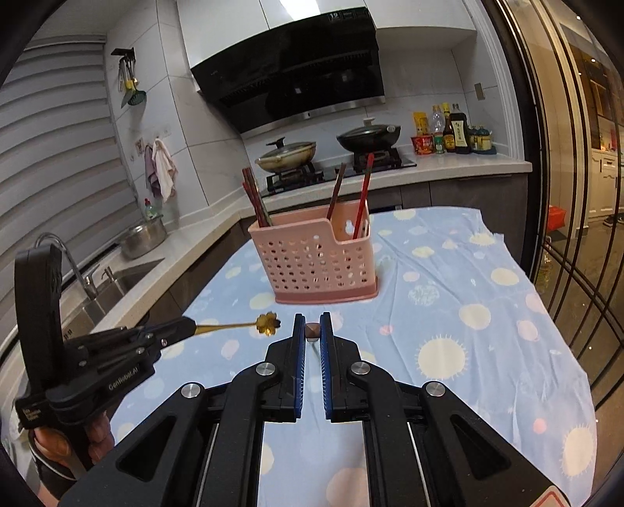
**If you measured straight from the sink @ (x=117, y=277) to the spot at (x=202, y=197) with a ruler, what would you get (cm)? Just the number.**
53.2

**Would the sink @ (x=117, y=277) be more than 40 cm from the camera in this shot?**
Yes.

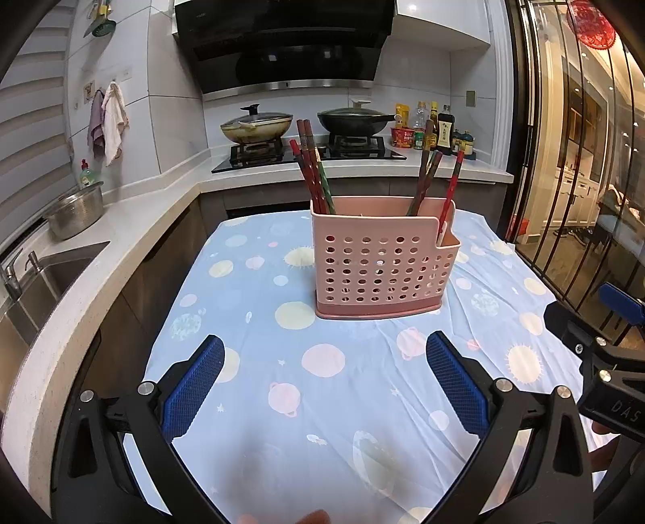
**If you measured straight from the spot at (x=253, y=421) to the cloth @ (x=323, y=403) with a ruler, what would you get (cm)? Just the number.**
7.4

**Would the cloth @ (x=323, y=403) be more than 10 cm from the camera in this shot?**
Yes.

